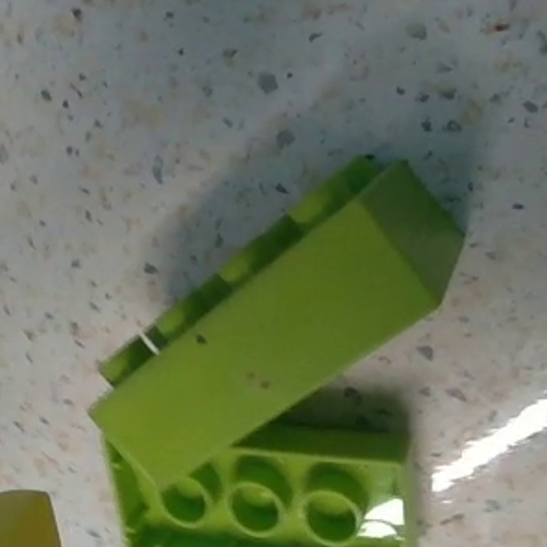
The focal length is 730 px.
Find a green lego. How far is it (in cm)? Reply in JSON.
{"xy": [361, 255], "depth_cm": 10.0}
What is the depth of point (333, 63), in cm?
12.5
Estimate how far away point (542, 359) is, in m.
0.130
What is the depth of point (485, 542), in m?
0.146
